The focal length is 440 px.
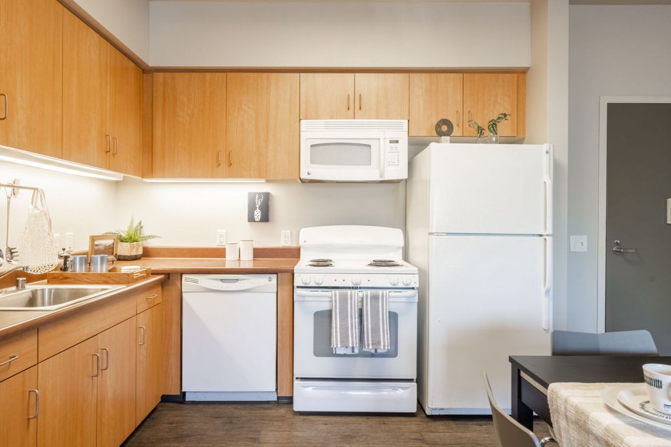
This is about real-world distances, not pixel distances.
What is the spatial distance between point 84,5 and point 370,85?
1.81 metres

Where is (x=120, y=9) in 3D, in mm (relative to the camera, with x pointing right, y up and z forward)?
(-1319, 1311, 2627)

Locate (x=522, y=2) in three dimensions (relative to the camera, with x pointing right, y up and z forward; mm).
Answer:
(1303, 1548, 3077)

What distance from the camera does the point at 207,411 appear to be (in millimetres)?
2740

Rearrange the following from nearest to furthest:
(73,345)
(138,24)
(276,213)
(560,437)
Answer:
(560,437) → (73,345) → (138,24) → (276,213)

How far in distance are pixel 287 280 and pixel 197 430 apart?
1.00 meters

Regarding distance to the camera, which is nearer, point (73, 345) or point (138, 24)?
point (73, 345)

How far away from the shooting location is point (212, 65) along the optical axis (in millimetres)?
3074

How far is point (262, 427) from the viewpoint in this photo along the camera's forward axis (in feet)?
8.41

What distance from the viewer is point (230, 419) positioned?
264cm

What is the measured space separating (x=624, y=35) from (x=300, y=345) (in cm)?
317

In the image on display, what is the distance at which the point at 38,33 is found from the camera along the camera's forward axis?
76.4 inches

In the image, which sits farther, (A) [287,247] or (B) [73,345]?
(A) [287,247]

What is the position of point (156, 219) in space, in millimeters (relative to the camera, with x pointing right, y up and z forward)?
(-1405, 35, 3408)

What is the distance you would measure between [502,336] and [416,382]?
64cm

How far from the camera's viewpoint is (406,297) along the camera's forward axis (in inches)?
108

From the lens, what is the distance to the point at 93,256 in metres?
2.60

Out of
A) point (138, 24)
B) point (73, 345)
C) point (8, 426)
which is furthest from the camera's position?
point (138, 24)

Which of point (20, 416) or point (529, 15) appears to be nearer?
point (20, 416)

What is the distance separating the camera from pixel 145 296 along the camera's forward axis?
2.52m

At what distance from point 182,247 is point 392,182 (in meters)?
1.69

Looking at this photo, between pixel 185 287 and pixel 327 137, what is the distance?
4.52 ft

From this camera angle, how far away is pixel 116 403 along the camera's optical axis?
2139 millimetres
